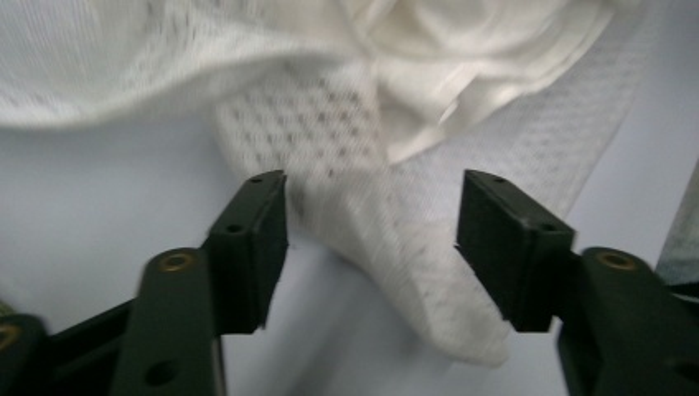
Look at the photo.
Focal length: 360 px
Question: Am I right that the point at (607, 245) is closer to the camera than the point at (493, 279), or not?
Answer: no

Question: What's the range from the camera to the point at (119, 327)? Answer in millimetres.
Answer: 62 millimetres

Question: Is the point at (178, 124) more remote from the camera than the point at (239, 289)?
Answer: yes

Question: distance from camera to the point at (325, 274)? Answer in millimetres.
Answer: 139 millimetres

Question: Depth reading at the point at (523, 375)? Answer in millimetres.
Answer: 136 millimetres

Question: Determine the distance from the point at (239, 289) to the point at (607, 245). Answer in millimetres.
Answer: 160 millimetres

